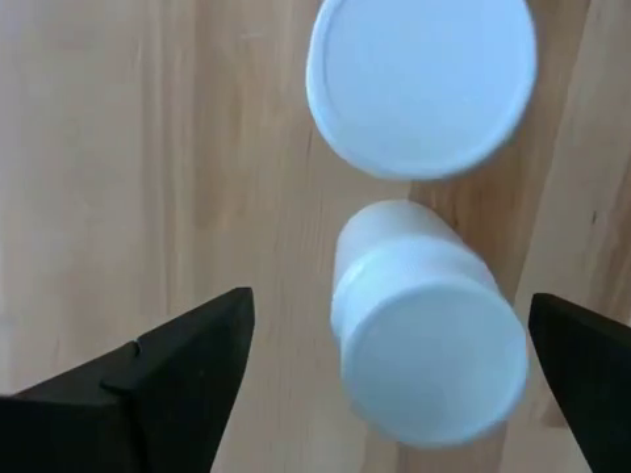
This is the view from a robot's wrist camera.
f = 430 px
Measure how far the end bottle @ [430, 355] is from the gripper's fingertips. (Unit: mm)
34mm away.
